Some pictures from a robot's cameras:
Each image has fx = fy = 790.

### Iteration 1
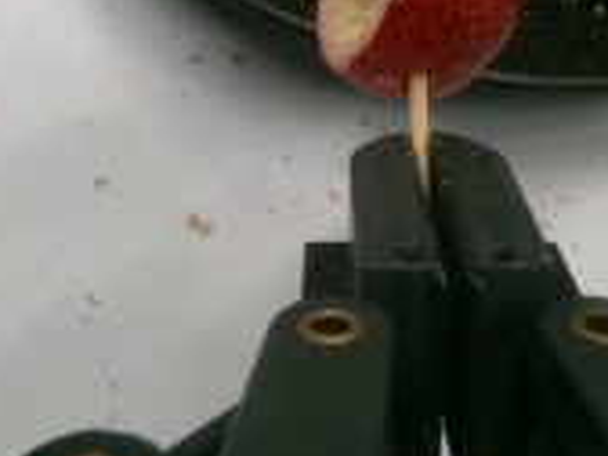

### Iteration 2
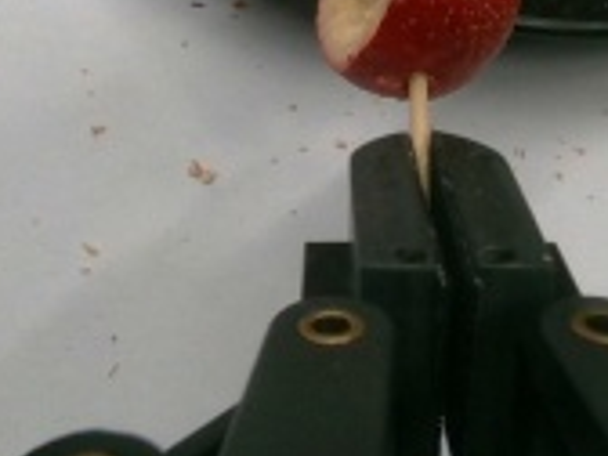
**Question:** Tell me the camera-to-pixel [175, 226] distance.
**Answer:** around 5.6 inches

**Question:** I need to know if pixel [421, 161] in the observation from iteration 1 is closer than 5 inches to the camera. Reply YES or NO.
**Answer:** YES

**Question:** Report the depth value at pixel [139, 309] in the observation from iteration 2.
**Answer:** around 5.3 inches

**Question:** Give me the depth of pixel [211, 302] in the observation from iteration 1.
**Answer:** around 5.8 inches

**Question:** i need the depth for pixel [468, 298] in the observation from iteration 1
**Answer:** around 3.0 inches

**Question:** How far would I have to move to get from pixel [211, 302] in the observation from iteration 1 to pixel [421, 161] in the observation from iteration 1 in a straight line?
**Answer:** around 2.5 inches

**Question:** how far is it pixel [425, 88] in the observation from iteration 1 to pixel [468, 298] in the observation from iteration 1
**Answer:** around 1.1 inches

